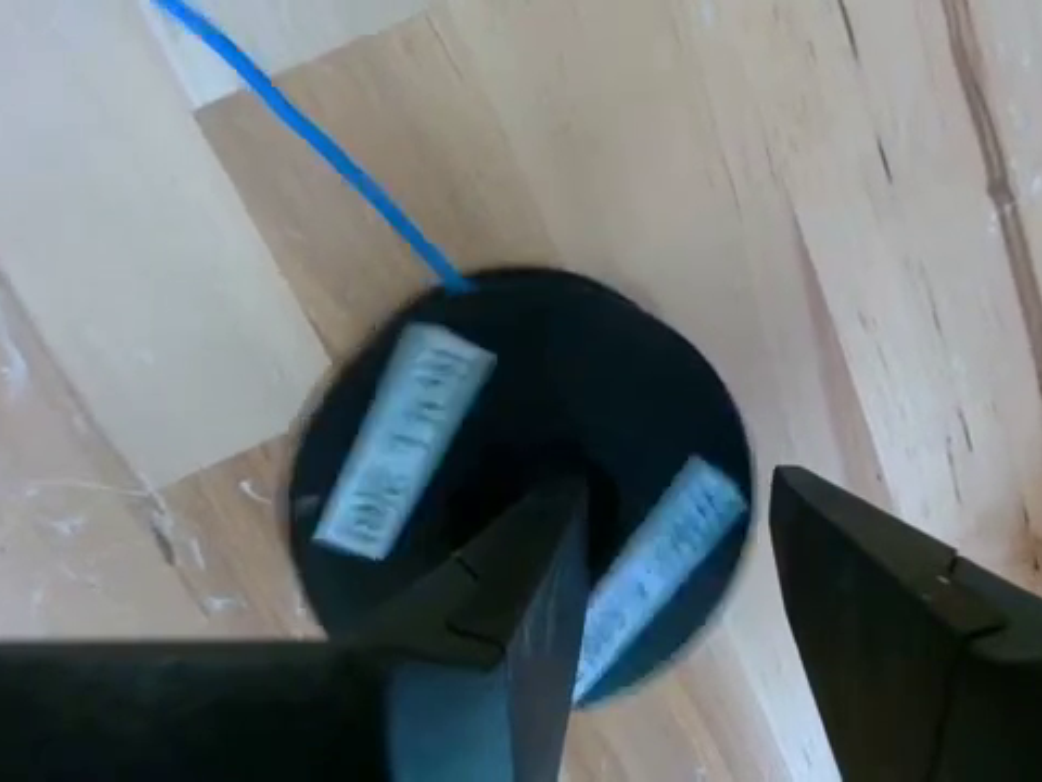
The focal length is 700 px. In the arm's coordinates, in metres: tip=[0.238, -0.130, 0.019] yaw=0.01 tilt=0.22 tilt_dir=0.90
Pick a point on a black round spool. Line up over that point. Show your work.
Black round spool: at (606, 402)
Spot straight below the gripper: (678, 494)
Error right in the image ≈ -0.011 m
Error up in the image ≈ 0.015 m
Image right, in the arm's axes = (cos(yaw), sin(yaw)) = (cos(0.01), sin(0.01)) = (1.000, 0.010)
Image up, in the arm's axes = (-sin(yaw), cos(yaw)) = (-0.010, 1.000)
Move = error right · image right + error up · image up = -0.011 · (1.000, 0.010) + 0.015 · (-0.010, 1.000) = (-0.011, 0.015) m
Target = tip + move = (0.238, -0.130) + (-0.011, 0.015) = (0.227, -0.115) m
Distance to move = √((-0.011)² + 0.015²) = 0.019 m
Lined up already (within 0.02 m)? 0.019 < 0.02, so yes
